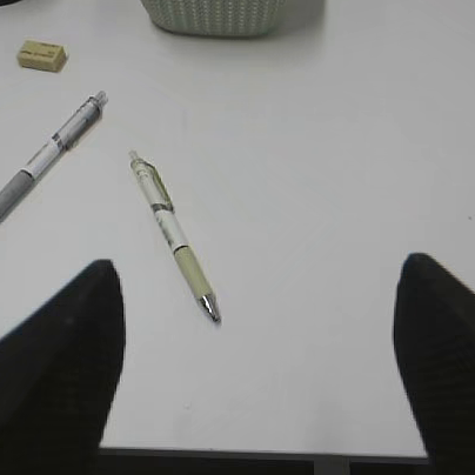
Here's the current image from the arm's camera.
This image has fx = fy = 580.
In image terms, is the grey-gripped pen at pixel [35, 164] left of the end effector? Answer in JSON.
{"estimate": true}
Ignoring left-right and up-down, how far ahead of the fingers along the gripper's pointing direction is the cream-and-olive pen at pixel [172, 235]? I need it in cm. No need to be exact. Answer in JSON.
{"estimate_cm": 23}
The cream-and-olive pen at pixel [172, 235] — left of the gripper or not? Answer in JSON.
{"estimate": true}
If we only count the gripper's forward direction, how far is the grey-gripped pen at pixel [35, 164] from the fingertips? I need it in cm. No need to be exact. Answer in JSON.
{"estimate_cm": 28}
